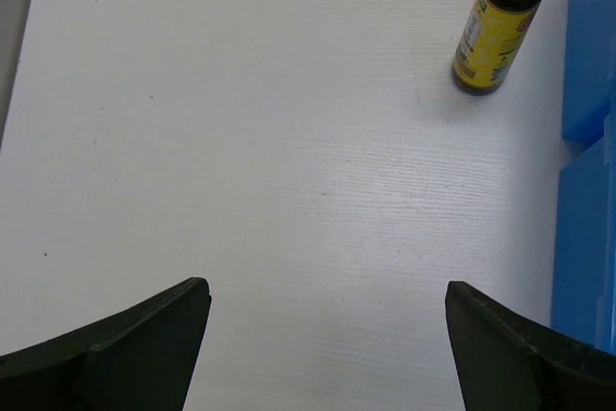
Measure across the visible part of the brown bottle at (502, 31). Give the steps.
Physical size: about 3.8 cm
Edges: (469, 19), (523, 40)
Size in the image = sqrt((523 - 469)^2 + (40 - 19)^2) = 58 px
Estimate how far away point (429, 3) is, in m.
0.364
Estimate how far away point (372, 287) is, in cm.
33.8
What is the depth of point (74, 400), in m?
0.078
